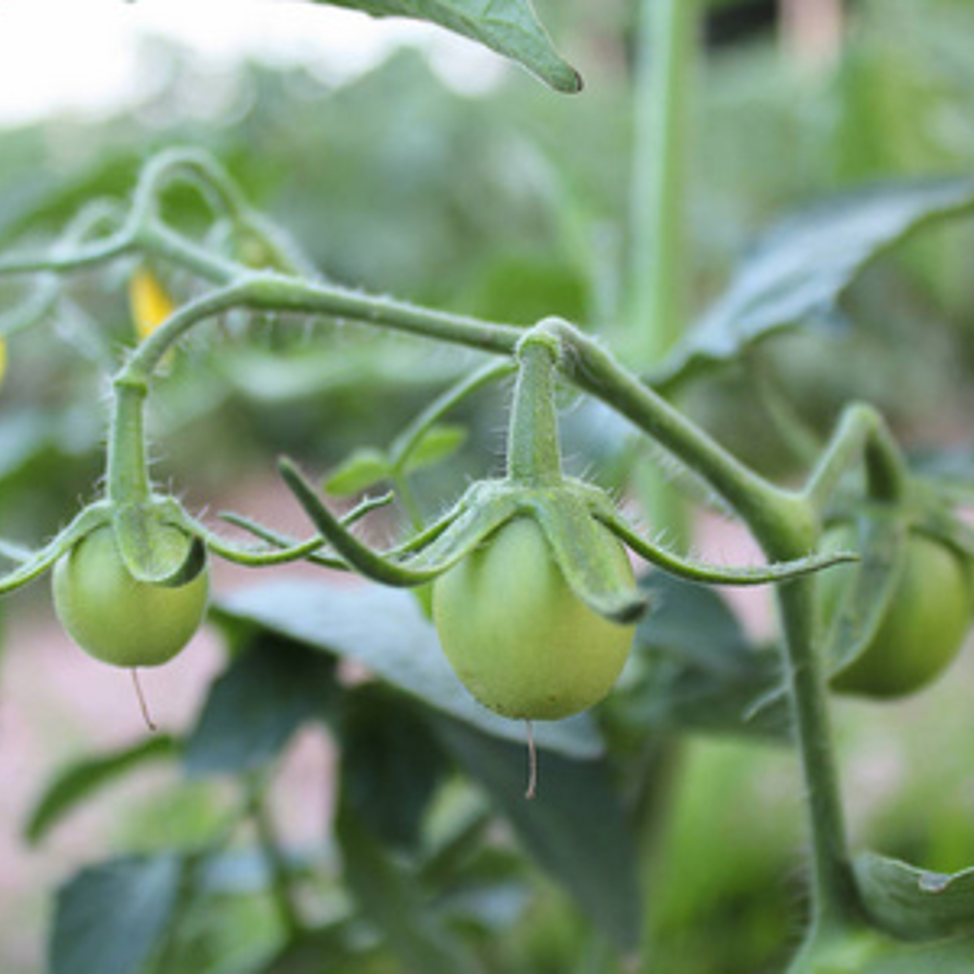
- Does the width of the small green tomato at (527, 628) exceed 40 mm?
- Nope.
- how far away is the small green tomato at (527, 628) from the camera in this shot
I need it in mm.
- 197 mm.
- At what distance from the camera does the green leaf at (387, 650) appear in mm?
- 256 mm.
